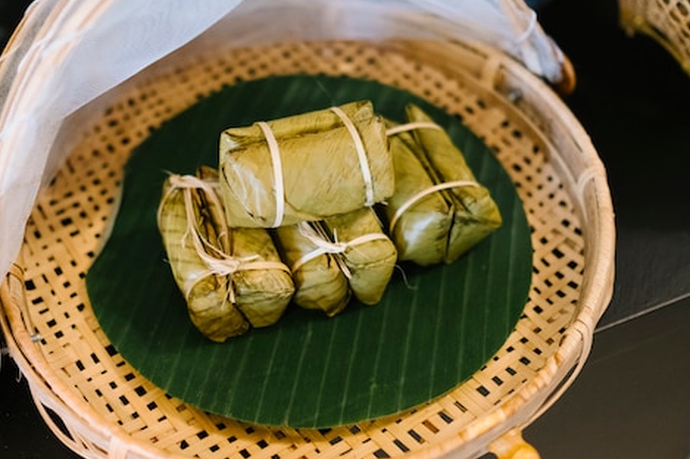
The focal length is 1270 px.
What length does the green leaf wrapper located at (305, 166) have?
90 millimeters
Does the green banana leaf liner located at (306, 340) fit in 100 millimeters of space side to side? Return a boolean.
false
width of the banana leaf wrapped dessert located at (219, 261)?
54 millimeters
how far is it the green banana leaf liner located at (306, 340) to the banana leaf wrapped dessert located at (219, 261)
66 millimeters
